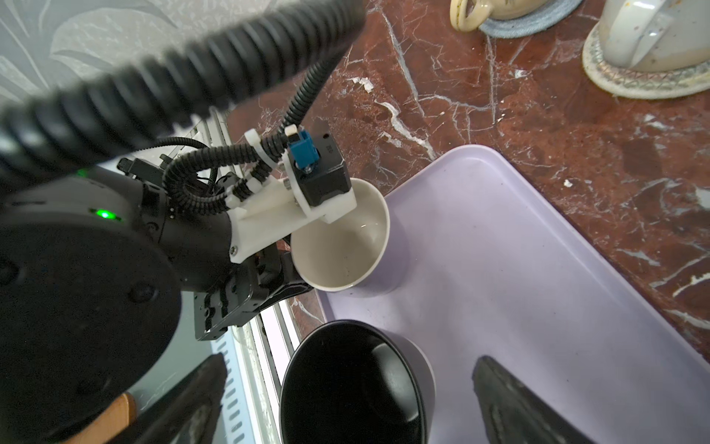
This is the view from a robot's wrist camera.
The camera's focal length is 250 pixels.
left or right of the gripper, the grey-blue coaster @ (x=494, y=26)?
Right for the grey-blue coaster @ (x=494, y=26).
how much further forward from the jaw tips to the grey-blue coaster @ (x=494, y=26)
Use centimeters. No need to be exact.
Roughly 28 cm.
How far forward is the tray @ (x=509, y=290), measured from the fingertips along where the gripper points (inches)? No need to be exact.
4 in or so.
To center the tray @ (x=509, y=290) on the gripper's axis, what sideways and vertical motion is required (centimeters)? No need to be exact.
It's 14 cm right and 5 cm down.
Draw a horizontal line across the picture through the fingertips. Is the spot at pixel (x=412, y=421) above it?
No.
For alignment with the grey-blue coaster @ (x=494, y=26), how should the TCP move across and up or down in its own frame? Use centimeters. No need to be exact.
Move 17 cm right and 15 cm up.
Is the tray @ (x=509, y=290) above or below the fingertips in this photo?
The tray @ (x=509, y=290) appears above the fingertips in the photo.
